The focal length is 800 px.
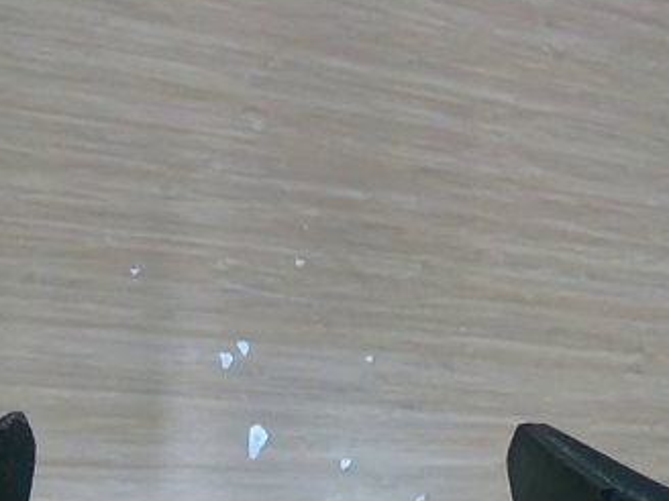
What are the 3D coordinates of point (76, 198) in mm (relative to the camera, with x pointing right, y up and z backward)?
(-118, 24, -366)

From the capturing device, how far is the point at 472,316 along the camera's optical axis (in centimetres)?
43.1

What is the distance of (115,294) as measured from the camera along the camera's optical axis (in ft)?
1.193

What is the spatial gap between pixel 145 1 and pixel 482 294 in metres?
0.227

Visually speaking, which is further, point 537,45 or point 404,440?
point 537,45

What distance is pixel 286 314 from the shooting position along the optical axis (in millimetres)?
393

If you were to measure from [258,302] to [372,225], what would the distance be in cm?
7.4

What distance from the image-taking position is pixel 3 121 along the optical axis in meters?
0.360

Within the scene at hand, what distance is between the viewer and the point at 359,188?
0.420 m

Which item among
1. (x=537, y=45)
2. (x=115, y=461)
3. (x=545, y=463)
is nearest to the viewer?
(x=545, y=463)

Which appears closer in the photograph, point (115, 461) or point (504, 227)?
point (115, 461)

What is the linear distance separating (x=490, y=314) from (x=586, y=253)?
74 millimetres

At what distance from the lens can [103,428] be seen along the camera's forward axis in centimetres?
35.1

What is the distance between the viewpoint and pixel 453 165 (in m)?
0.443

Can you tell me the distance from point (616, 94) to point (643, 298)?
12.2cm

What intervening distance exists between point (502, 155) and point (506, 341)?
0.338 feet

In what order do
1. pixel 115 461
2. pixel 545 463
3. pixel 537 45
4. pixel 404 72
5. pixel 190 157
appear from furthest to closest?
pixel 537 45 → pixel 404 72 → pixel 190 157 → pixel 115 461 → pixel 545 463

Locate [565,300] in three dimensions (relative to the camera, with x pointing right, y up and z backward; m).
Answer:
(0.129, -0.029, -0.455)

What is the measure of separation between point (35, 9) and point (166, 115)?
7.5 cm

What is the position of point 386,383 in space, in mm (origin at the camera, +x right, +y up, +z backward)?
(26, -68, -406)

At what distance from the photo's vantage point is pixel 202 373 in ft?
1.220

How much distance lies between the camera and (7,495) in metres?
0.127
